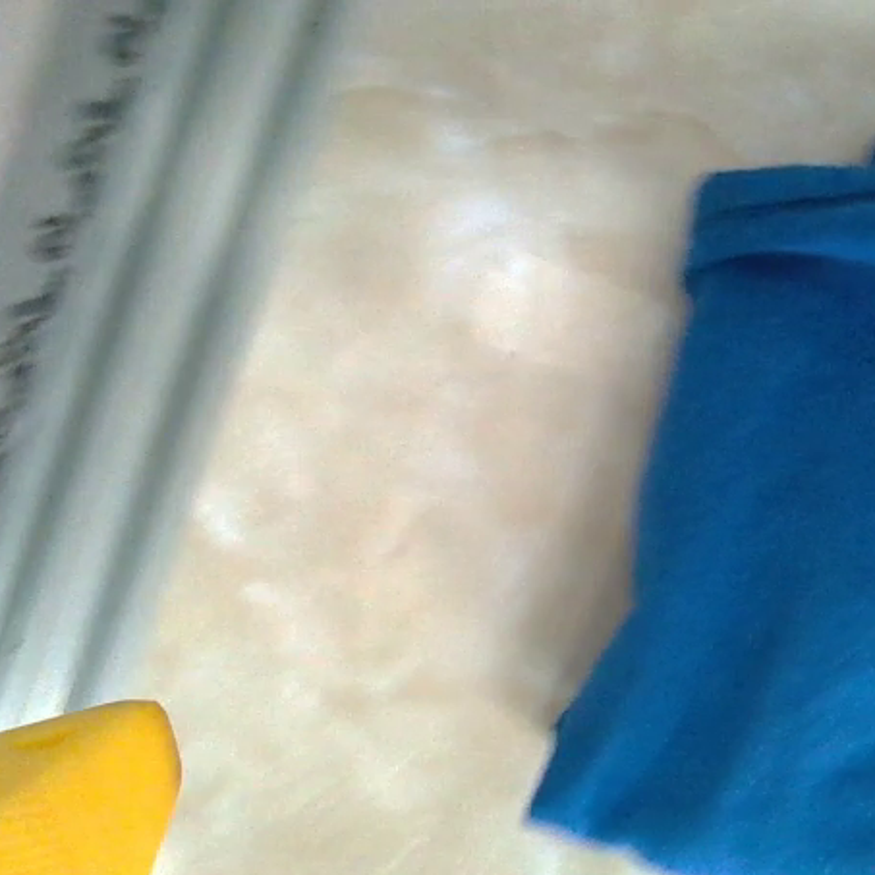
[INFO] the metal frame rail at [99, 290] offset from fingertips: Left: 11cm / up: 3cm / forward: 11cm
